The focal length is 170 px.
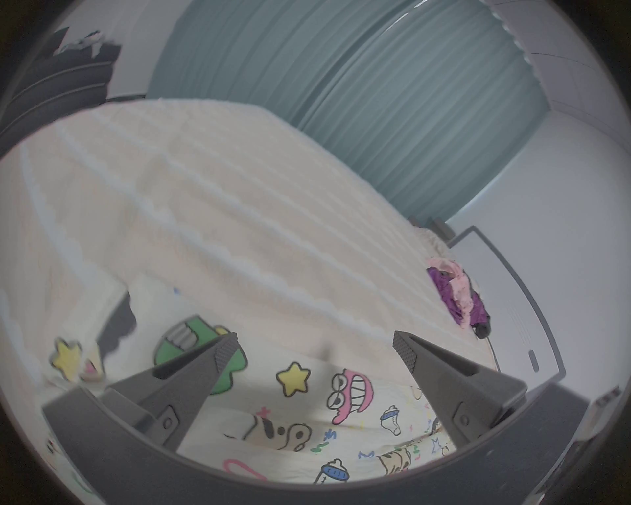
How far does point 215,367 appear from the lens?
6.8cm

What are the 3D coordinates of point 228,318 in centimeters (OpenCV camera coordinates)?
(-5.9, 4.5, 10.6)

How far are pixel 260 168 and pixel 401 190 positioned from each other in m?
1.55

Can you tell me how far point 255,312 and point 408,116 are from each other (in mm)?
1640

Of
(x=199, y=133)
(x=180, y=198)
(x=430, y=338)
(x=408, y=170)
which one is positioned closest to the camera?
(x=180, y=198)

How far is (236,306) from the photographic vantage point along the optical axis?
0.12 metres

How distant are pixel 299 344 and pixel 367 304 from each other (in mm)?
122

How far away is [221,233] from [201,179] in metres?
0.09

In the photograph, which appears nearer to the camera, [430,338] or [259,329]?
[259,329]

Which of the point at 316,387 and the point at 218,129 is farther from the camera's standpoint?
the point at 218,129

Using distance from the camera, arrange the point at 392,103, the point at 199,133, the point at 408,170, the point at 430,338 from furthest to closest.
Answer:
the point at 408,170, the point at 392,103, the point at 430,338, the point at 199,133

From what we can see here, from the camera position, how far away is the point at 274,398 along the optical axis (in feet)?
0.29

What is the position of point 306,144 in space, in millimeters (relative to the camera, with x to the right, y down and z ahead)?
(-39, -498, 706)

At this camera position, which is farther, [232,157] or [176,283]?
[232,157]

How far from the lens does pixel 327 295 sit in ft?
0.60

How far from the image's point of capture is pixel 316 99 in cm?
100.2

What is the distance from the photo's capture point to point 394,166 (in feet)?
4.29

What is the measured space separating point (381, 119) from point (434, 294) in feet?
4.34

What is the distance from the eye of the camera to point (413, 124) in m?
1.05

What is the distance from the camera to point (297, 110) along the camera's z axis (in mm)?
1078

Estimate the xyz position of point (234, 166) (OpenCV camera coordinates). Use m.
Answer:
(-0.124, -0.133, 0.231)

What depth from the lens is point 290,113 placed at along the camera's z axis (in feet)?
3.58

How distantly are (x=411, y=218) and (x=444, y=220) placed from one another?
44.1cm
